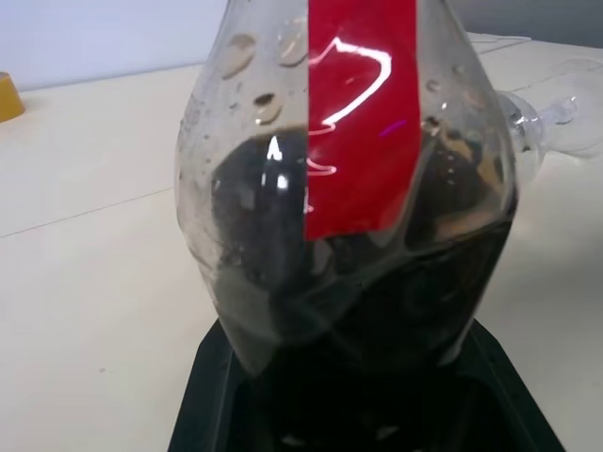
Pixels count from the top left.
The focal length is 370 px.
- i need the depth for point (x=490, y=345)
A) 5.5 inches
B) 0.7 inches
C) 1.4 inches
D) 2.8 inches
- D) 2.8 inches
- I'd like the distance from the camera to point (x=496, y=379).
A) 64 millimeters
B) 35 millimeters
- A) 64 millimeters
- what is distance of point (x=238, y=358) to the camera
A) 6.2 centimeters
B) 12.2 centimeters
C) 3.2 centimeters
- A) 6.2 centimeters
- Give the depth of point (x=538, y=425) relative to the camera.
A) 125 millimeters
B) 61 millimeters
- B) 61 millimeters
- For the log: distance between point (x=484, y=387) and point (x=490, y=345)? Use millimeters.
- 10 millimeters
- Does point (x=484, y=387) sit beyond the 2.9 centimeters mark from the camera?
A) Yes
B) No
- A) Yes
